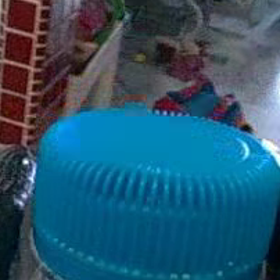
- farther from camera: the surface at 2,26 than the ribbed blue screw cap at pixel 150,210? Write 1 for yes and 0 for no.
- 1
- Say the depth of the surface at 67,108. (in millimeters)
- 987 mm
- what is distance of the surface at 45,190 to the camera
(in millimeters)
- 67 mm
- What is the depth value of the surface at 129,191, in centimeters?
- 6.1 cm
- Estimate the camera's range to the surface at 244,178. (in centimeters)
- 6.5 cm
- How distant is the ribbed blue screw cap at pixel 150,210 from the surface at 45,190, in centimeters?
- 1.4 cm
